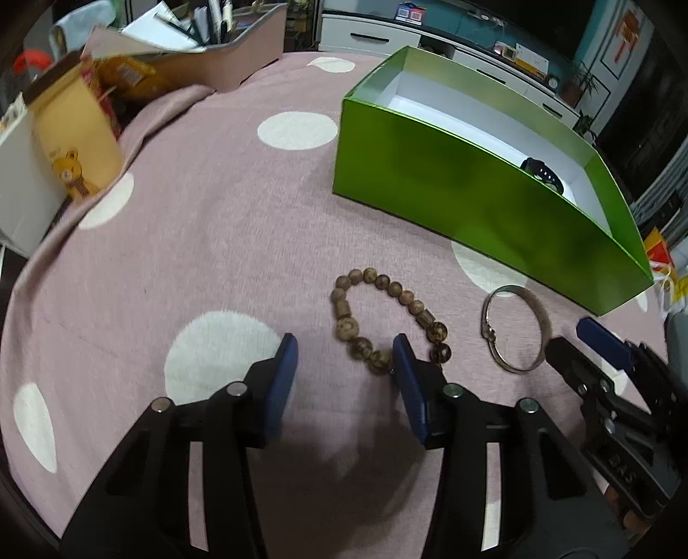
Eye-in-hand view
From the camera, how far is the point at [171, 284]?
Options: 5 inches | 3 inches | 8 inches | 2 inches
Answer:
5 inches
Which is the closer of the two, the point at [378, 384] or the pink dotted cloth seen at [193, 240]?
Options: the pink dotted cloth seen at [193, 240] | the point at [378, 384]
Answer:
the point at [378, 384]
Estimate the camera's range to the green box seen at [473, 206].
Options: 5 inches | 2 inches | 9 inches | 3 inches
Answer:
5 inches
The point at [536, 320] or the point at [505, 431]: which one is nearer the camera?
Options: the point at [536, 320] | the point at [505, 431]
Answer:
the point at [505, 431]
Distance between the pink dotted cloth seen at [193, 240] and the green box seen at [473, 206] please
Options: 3 inches | 7 inches
Answer:
7 inches
what is distance of the point at [190, 250] to the camera
Options: 6 inches | 3 inches | 9 inches
Answer:
6 inches
Does the point at [299, 248] fall at a range of less than 3 inches from the camera?
Options: Yes | No
Answer:
No
